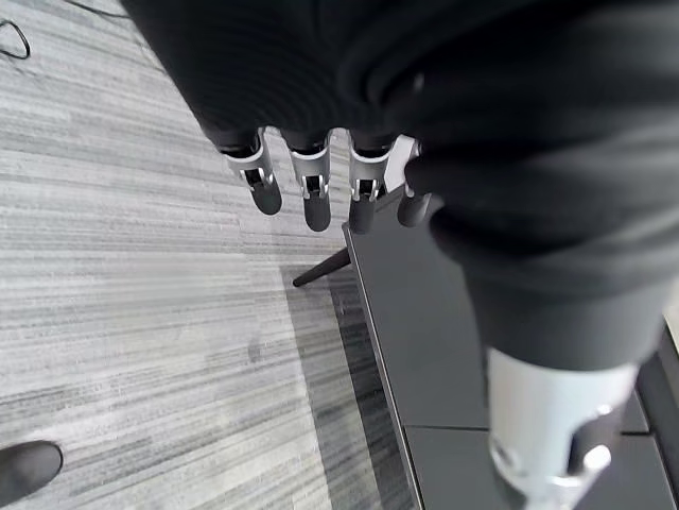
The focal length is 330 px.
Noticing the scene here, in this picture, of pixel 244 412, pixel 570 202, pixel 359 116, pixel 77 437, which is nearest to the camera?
pixel 570 202

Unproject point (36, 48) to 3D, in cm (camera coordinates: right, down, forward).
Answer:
(-53.8, -39.4, 56.9)

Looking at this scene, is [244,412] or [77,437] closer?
[77,437]

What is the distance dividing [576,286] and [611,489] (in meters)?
0.450

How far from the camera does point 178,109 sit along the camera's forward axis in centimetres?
71.3

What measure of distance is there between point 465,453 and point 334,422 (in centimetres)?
35.6

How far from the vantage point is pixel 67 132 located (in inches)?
22.43

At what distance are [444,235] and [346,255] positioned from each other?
23.86 inches

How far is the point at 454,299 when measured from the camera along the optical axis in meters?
0.473

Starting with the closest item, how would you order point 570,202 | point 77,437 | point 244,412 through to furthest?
point 570,202 → point 77,437 → point 244,412

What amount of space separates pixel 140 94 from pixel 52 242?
350mm

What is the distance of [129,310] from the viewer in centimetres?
55.1

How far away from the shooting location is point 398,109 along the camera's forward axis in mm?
60

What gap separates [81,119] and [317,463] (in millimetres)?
792

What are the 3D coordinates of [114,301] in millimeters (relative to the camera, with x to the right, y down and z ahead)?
(-376, 42, 543)

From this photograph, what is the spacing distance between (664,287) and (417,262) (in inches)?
18.28

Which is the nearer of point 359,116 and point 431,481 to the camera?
point 359,116

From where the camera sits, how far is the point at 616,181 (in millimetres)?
46

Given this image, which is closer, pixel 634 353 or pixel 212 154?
pixel 634 353

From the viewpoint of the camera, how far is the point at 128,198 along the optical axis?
60.0 centimetres

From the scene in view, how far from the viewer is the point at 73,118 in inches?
22.88

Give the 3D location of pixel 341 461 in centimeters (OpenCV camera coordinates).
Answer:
(-1.2, 41.3, 74.0)

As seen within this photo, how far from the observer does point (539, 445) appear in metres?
0.083
